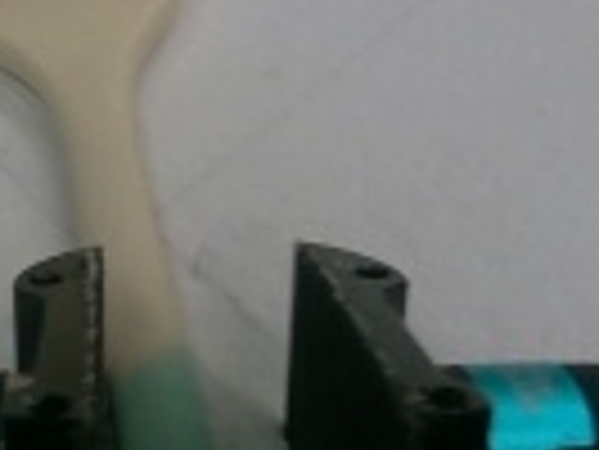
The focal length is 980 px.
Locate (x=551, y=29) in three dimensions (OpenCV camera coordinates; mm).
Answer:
(32, -26, 143)

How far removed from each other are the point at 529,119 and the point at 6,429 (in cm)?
8.6

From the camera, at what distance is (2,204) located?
0.12 m

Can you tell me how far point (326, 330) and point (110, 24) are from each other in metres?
0.06

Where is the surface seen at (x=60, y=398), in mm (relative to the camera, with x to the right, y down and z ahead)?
(-18, 13, 71)

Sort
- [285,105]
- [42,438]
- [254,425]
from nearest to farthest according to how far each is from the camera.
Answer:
[42,438]
[254,425]
[285,105]

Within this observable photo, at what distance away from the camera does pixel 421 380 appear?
0.07 meters

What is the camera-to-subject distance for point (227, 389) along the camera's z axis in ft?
0.34

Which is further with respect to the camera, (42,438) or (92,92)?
(92,92)

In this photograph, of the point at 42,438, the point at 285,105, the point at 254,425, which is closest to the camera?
the point at 42,438

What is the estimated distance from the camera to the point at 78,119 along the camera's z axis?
0.12 metres

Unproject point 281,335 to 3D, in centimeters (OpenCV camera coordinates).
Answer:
(-0.2, 1.3, 11.2)

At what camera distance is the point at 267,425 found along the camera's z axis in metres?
0.11

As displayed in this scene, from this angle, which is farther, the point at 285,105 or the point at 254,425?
the point at 285,105

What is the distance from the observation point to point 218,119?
0.13m

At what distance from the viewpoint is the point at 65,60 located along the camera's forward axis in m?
0.13

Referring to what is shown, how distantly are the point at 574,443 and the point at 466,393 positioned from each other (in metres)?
0.01

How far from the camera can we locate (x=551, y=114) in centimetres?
13.5

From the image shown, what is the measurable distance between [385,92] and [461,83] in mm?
10

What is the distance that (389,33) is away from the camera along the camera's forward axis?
0.455 feet

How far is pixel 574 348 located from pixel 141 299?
0.159 ft

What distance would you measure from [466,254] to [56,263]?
0.05 metres
